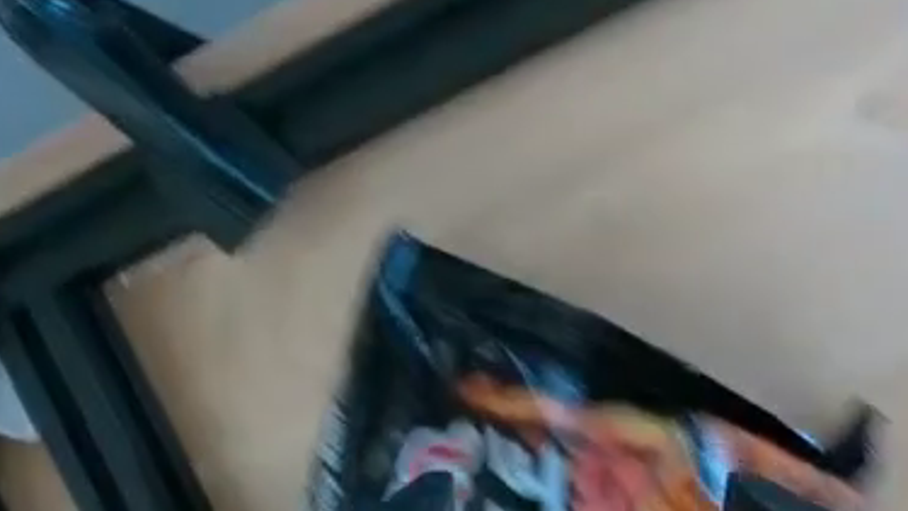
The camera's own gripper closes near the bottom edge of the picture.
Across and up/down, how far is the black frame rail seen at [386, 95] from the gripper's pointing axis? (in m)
left 0.038; up 0.052
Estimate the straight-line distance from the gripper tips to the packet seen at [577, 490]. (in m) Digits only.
0.043
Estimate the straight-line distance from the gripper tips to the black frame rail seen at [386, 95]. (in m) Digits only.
0.106
